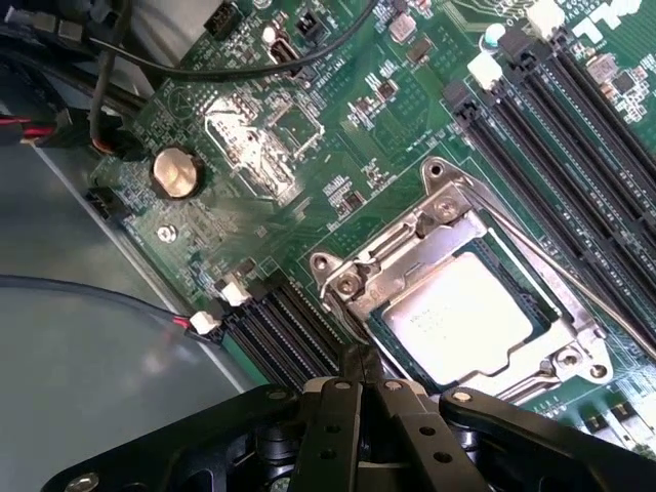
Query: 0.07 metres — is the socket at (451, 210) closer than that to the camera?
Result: No
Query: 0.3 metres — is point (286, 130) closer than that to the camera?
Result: Yes
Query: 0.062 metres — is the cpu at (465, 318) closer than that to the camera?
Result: No
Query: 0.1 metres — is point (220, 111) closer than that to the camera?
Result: No
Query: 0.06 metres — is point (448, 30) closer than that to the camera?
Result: No
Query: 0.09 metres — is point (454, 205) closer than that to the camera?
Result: No
